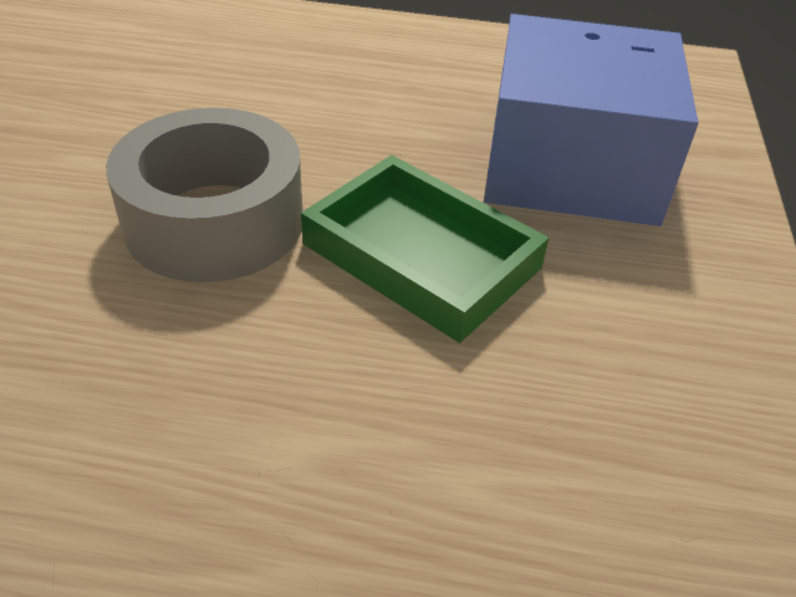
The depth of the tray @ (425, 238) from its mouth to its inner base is 0.017 meters.
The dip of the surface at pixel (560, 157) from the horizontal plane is 90 deg.
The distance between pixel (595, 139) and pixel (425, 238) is 0.119 meters.
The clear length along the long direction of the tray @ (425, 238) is 0.107 meters.
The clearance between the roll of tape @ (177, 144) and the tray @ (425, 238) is 0.004 meters.
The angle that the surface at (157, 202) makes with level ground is 0 deg.
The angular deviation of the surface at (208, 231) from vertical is 0 deg.
